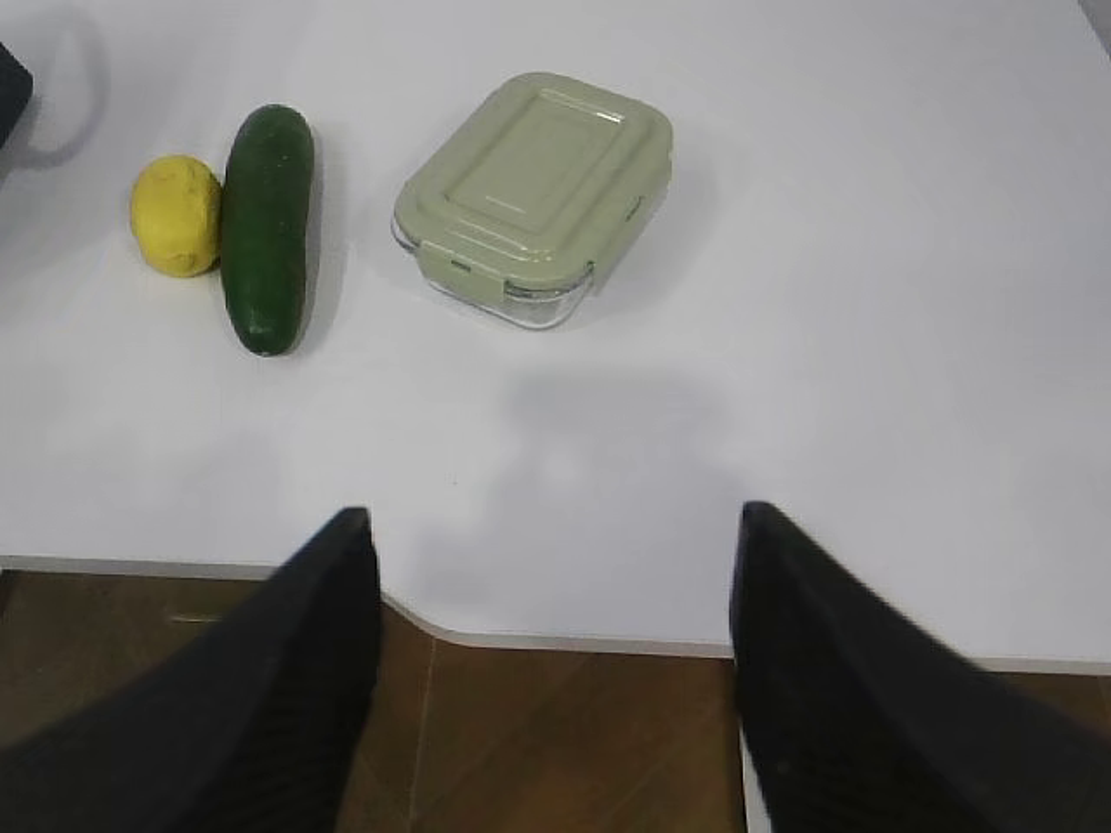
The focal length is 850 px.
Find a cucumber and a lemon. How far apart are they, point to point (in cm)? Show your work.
Cucumber: pixel (268, 181), depth ≈ 43.6 cm
Lemon: pixel (176, 195), depth ≈ 42.7 cm
Difference across the image ≈ 4.3 cm
Depth difference = 43.6 - 42.7 = 0.9 cm
Straight-line distance = √(difference across the image² + depth difference²) = √(4.3² + 0.9²) = 4.4 cm
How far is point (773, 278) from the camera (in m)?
0.455
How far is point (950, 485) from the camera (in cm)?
38.6
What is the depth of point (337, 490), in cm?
38.1
